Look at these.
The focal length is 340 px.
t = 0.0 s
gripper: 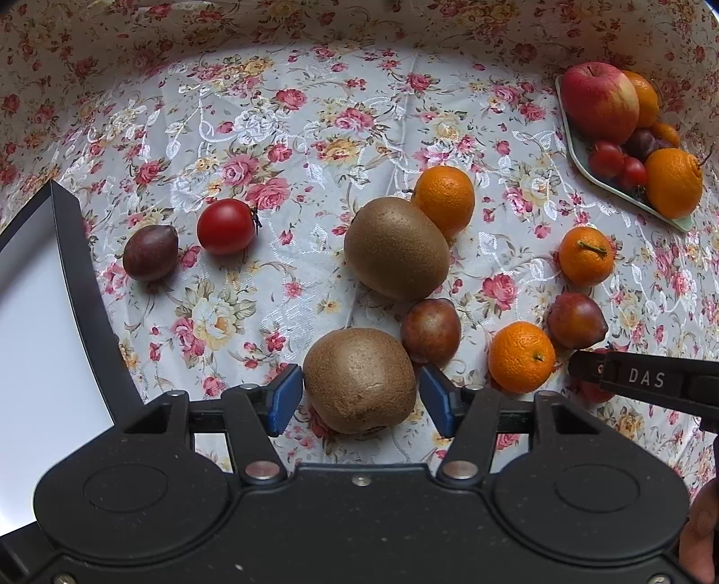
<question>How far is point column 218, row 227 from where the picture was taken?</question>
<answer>Roughly 0.175 m</answer>
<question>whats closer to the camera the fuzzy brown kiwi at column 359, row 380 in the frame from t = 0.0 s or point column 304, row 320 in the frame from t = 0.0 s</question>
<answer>The fuzzy brown kiwi at column 359, row 380 in the frame from t = 0.0 s</answer>
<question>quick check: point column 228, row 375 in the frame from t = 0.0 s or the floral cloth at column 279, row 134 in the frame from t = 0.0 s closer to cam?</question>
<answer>Point column 228, row 375 in the frame from t = 0.0 s</answer>
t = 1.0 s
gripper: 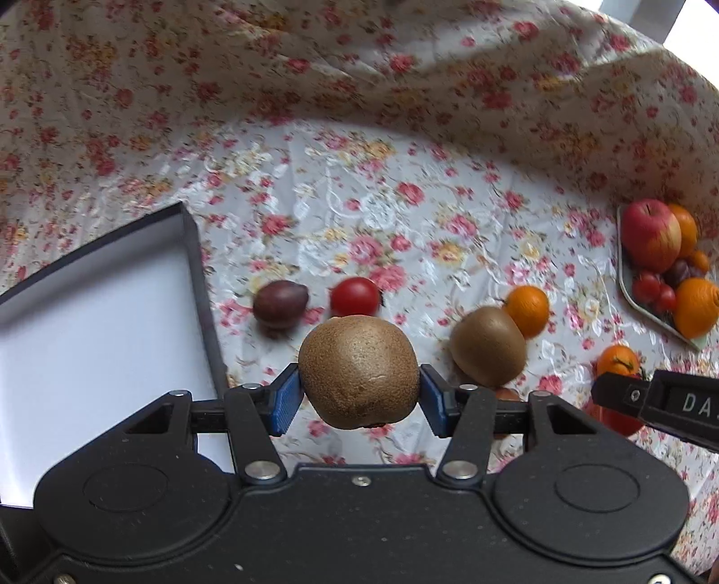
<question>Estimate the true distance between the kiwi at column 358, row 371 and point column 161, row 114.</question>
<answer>Roughly 0.385 m</answer>
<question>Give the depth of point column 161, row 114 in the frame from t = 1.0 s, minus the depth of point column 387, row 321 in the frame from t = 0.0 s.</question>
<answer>0.113 m</answer>
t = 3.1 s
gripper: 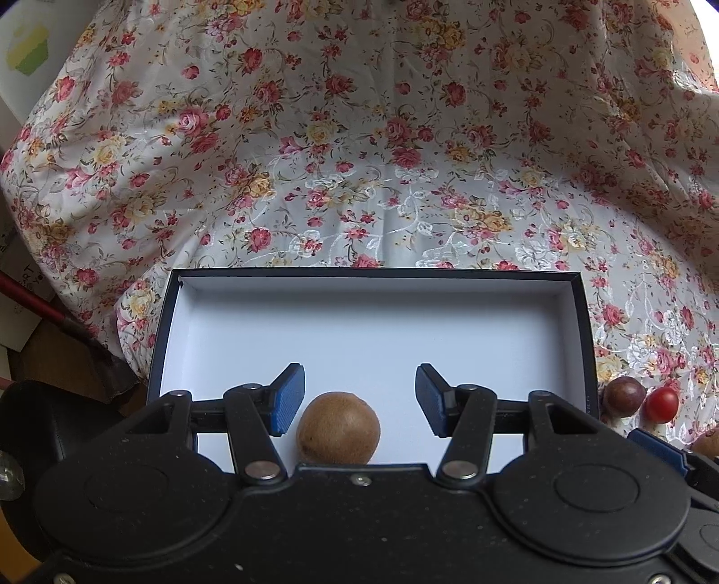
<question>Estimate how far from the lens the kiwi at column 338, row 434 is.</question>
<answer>Roughly 0.187 m</answer>
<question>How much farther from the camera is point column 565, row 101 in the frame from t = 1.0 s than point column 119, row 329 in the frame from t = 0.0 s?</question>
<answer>0.068 m</answer>
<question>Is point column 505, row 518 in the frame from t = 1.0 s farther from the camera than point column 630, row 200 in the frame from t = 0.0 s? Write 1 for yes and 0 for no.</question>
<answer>0</answer>
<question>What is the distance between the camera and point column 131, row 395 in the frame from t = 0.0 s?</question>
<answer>Roughly 0.161 m</answer>
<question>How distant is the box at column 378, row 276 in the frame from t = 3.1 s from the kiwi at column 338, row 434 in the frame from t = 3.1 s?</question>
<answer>Roughly 0.110 m</answer>
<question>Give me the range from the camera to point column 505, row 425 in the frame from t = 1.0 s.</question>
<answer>Roughly 0.092 m</answer>
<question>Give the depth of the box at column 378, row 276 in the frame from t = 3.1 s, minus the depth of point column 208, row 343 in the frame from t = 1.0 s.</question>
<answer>0.033 m</answer>
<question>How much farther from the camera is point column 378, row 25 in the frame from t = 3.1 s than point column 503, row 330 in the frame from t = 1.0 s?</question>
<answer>0.040 m</answer>
